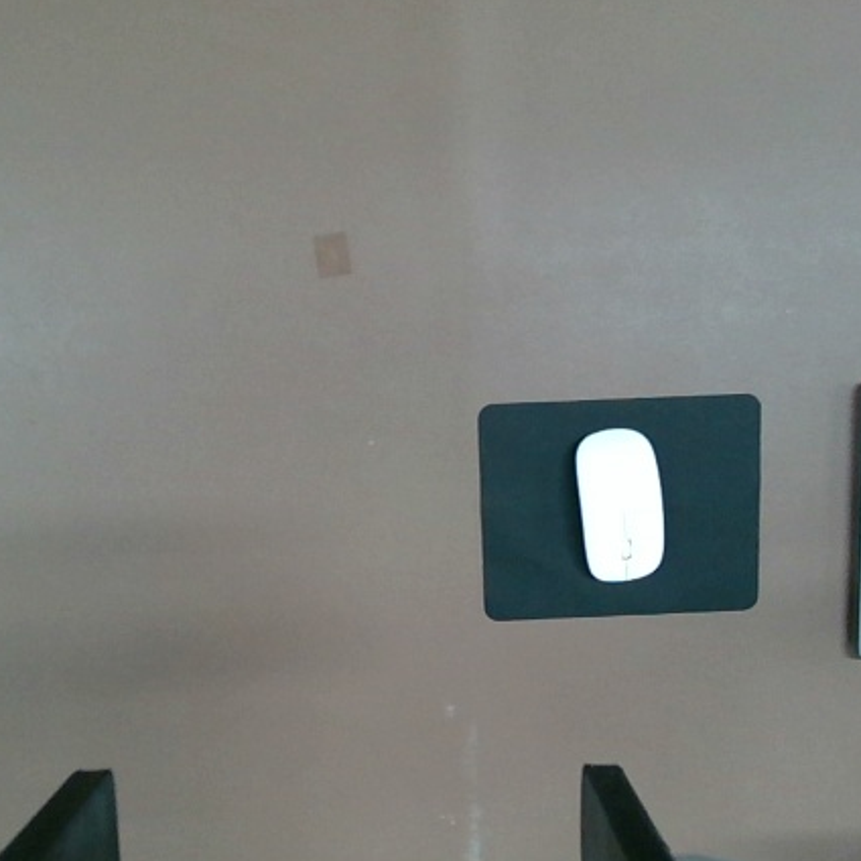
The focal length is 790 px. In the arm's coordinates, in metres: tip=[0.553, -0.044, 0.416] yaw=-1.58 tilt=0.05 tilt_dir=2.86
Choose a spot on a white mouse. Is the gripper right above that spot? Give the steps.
White mouse: at (620, 484)
Spot straight below the gripper: (396, 489)
Error right in the image ≈ 0.164 m
Error up in the image ≈ 0.002 m
Image right, in the arm's axes = (cos(yaw), sin(yaw)) = (cos(-1.58), sin(-1.58)) = (-0.009, -1.000)
Image up, in the arm's axes = (-sin(yaw), cos(yaw)) = (1.000, -0.009)
Move = error right × image right + error up × image up = 0.164 × (-0.009, -1.000) + 0.002 × (1.000, -0.009) = (0.001, -0.164) m
Goal = tip + move = (0.553, -0.044) + (0.001, -0.164) = (0.554, -0.208) m
Length of the move = √(0.001² + (-0.164)²) = 0.164 m
Lined up (within 0.02 m)? 0.164 ≥ 0.02, so no
